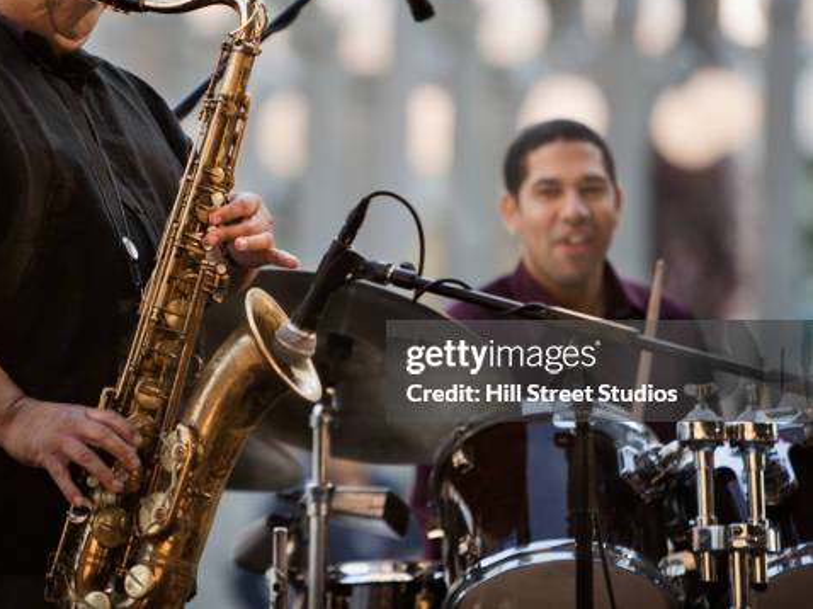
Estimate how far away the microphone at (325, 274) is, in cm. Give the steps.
Edges: (371, 193), (290, 366)
Actual size parallel to the image plane ≈ 43.4 cm
Size in the image = √((371 − 290)² + (366 − 193)²) = 191 px
Focal length ≈ 3740 px
Depth = focal length × actual size ÷ size in the image = 3740 × 43.4 ÷ 191 = 849.8 cm
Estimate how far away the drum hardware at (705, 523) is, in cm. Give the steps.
Edges: (694, 417), (714, 582)
Actual size parallel to the image plane ≈ 39.0 cm
Size in the image = √((714 − 694)² + (582 − 417)²) = 166 px
Depth = focal length × actual size ÷ size in the image = 3740 × 39.0 ÷ 166 = 878.7 cm
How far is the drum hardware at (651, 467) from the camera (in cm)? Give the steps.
Edges: (618, 458), (692, 459)
Actual size parallel to the image plane ≈ 18.2 cm
Size in the image = √((692 − 618)² + (459 − 458)²) = 74 px
Depth = focal length × actual size ÷ size in the image = 3740 × 18.2 ÷ 74 = 919.8 cm
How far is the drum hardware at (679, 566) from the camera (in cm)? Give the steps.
Edges: (657, 564), (696, 564)
Actual size parallel to the image plane ≈ 9.4 cm
Size in the image = 696 − 657 = 39 px
Depth = focal length × actual size ÷ size in the image = 3740 × 9.4 ÷ 39 = 901.4 cm
